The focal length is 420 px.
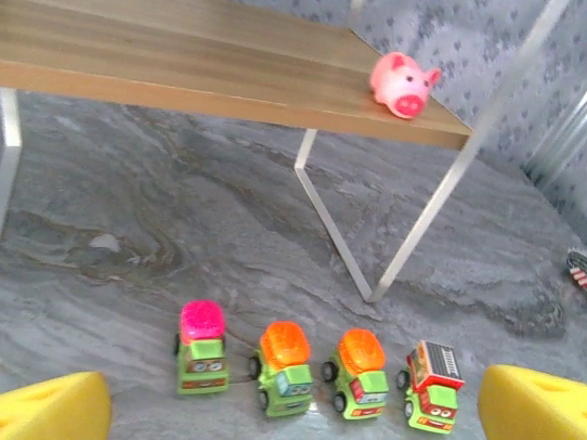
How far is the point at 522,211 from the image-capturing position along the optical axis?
1.995 feet

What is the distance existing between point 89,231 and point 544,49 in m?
0.715

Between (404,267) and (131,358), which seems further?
(404,267)

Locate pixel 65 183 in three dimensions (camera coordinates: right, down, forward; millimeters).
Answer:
(-194, -31, 358)

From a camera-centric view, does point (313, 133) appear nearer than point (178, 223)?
No

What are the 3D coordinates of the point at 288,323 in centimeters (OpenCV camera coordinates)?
(-0.3, 6.6, 26.7)

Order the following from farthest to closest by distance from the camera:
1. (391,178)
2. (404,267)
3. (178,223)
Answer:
(391,178)
(404,267)
(178,223)

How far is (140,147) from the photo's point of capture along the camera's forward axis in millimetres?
433

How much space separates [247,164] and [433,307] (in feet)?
0.806

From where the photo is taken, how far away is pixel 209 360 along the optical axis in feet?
0.785

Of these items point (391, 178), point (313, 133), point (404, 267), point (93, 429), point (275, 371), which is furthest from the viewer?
point (391, 178)

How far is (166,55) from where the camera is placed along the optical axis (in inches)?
8.46

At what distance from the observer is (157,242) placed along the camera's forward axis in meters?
0.338

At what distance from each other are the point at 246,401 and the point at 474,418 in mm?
167

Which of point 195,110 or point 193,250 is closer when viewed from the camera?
point 195,110

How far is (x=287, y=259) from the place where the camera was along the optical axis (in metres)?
0.370

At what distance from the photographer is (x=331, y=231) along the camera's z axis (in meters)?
0.420

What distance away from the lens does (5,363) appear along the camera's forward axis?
0.751 ft

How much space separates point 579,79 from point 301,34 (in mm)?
605

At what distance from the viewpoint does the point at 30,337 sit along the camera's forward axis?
0.802 ft

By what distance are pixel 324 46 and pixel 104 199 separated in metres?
0.220

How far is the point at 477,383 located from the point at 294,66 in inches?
10.67

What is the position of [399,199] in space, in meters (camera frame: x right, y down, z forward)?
(0.130, -0.024, 0.521)
